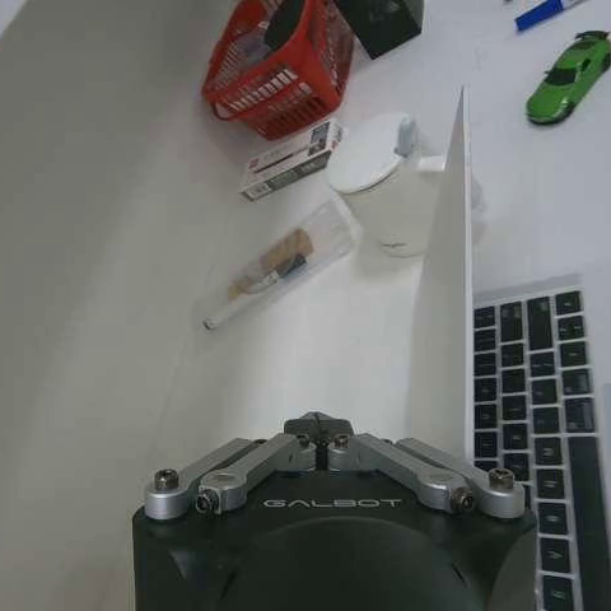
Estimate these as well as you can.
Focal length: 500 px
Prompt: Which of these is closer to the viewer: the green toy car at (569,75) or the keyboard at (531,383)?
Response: The keyboard is closest.

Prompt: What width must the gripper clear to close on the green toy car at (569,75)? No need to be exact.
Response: I'd put it at 4 centimeters.

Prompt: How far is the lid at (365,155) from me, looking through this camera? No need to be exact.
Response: Around 40 centimeters.

